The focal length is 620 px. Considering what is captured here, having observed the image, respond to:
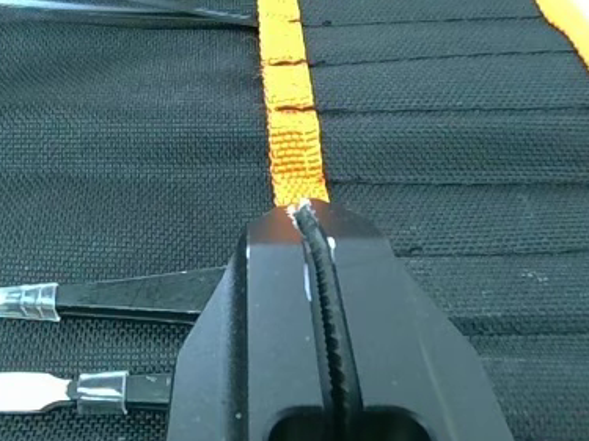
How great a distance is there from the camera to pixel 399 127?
0.12 metres

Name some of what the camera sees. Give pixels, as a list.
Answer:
- orange slot band (289, 123)

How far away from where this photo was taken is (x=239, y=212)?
119 millimetres

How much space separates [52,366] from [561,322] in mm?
84

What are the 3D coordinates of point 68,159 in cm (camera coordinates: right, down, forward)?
(-4.6, -1.2, 12.3)

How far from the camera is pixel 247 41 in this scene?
0.14 metres

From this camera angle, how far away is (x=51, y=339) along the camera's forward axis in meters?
0.10

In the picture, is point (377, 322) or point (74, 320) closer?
point (377, 322)

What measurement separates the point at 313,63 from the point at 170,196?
0.04 meters

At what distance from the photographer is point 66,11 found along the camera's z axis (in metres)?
0.15

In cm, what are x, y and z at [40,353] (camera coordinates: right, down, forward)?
(-4.2, 2.2, 10.1)

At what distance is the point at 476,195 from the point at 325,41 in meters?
0.05

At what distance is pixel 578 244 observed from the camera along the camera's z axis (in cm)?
11.6

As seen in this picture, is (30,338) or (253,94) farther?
(253,94)

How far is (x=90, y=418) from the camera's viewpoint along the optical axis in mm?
95

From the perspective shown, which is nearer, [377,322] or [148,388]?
[377,322]

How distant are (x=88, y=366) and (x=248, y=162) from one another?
0.05 m

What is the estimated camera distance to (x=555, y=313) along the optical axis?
0.352ft
